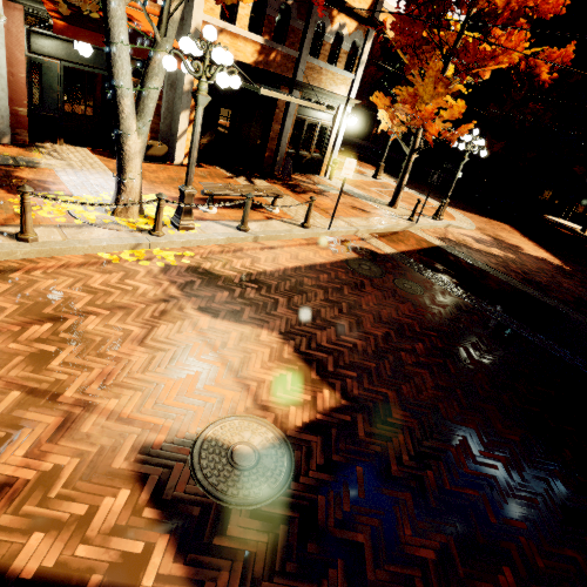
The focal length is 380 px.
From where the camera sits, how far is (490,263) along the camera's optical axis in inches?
478

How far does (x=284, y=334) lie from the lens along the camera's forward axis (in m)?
5.88

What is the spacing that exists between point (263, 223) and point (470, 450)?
666 cm

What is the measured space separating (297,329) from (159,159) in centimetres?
819

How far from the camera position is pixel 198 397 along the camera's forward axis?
442cm

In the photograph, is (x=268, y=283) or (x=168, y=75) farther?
(x=168, y=75)

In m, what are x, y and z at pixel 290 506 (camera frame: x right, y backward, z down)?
(-0.01, -3.60, 1.96)

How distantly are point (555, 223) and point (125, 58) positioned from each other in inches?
1085

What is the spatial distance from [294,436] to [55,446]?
7.38 feet

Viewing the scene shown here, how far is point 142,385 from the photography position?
172 inches

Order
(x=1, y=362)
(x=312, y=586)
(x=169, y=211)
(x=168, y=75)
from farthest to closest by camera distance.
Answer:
(x=168, y=75)
(x=169, y=211)
(x=1, y=362)
(x=312, y=586)

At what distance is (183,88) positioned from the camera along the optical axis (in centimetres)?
1090

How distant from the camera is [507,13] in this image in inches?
402

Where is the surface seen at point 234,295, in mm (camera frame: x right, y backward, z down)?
(-988, -6464, 8)

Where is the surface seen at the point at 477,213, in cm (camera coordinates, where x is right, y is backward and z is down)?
(1031, -2020, -454)

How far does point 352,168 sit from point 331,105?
23.1 feet

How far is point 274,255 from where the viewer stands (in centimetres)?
827

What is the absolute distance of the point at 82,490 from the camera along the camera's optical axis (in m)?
3.32

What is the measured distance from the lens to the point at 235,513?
3435 millimetres

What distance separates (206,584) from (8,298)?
4.19m

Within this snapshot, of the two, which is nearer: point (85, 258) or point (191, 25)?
point (85, 258)

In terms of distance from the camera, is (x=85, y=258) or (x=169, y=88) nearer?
(x=85, y=258)

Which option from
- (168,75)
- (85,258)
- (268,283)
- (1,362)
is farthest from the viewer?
(168,75)
